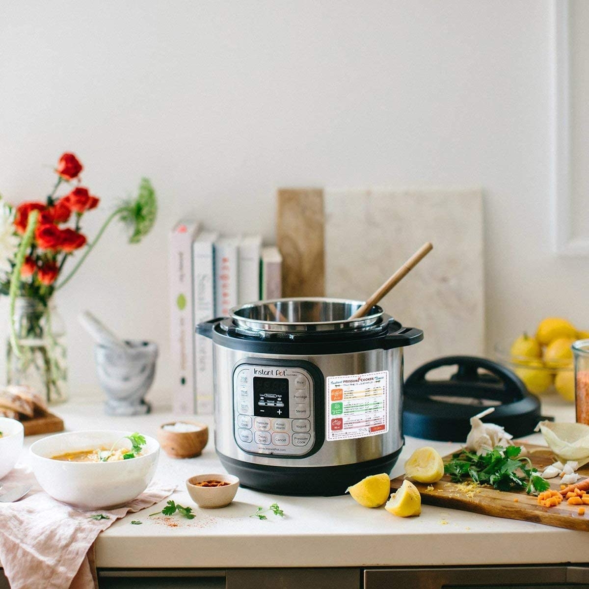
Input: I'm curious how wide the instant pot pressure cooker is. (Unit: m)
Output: 0.31 metres
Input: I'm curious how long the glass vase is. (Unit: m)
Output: 0.19 metres
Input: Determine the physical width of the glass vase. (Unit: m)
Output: 0.11 metres
